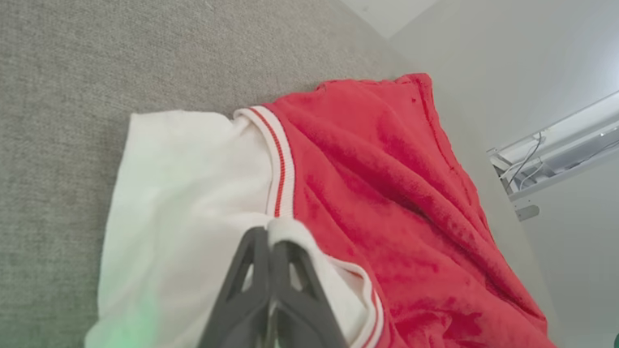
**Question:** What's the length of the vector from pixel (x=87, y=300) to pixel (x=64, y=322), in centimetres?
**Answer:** 0.9 cm

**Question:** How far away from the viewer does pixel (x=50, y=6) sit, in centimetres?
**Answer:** 14.9 cm

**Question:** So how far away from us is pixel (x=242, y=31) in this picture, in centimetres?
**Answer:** 24.0 cm

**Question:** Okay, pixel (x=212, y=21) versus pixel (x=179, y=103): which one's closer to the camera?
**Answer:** pixel (x=179, y=103)

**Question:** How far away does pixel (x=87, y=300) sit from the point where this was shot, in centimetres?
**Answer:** 11.6 cm

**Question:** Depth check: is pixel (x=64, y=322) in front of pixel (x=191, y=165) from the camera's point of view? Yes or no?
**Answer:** yes

